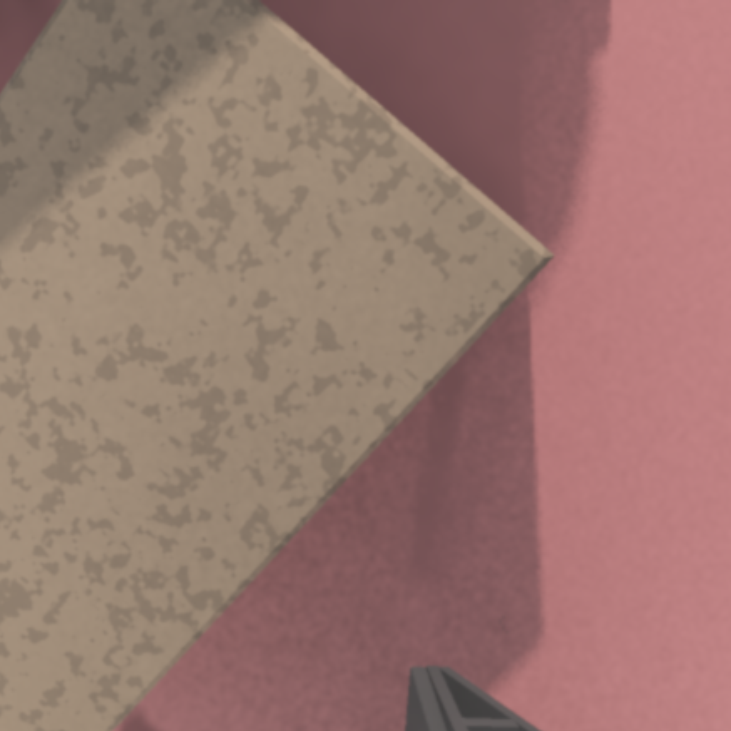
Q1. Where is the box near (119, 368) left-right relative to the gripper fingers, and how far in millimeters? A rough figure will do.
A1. 4 right

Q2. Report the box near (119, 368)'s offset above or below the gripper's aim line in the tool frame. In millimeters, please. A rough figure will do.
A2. 46 up

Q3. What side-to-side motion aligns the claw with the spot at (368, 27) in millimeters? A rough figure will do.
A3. 32 right

